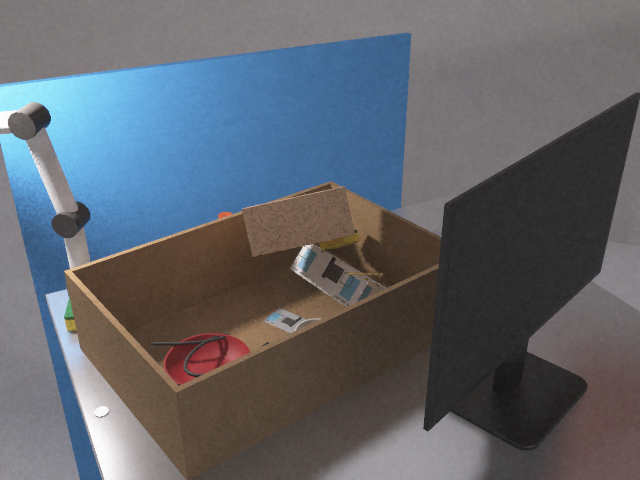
What's the as-the-crow-flies distance from the monitor at (522, 279) to the point at (576, 397)? (in feet) -> The distance is about 0.9 feet.
What's the as-the-crow-flies distance from the box at (333, 276) to the point at (13, 123)? (in feet) -> The distance is about 2.1 feet.
What's the as-the-crow-flies distance from the point at (102, 363) to the card at (284, 320)? (in feet) -> The distance is about 1.2 feet.
What's the as-the-crow-flies distance from the point at (175, 447) to the point at (323, 217)? (in feet) -> The distance is about 1.5 feet.
What's the as-the-crow-flies distance from the point at (546, 235) to the point at (366, 184)? (in feet) -> The distance is about 3.5 feet.
From where the camera sits, does the point at (546, 235) lie nearer than the box at (333, 276)? Write 1 for yes and 0 for no. -> 1
is the card at (284, 320) further away than 2 feet from cam
Write 1 for yes and 0 for no. -> 1
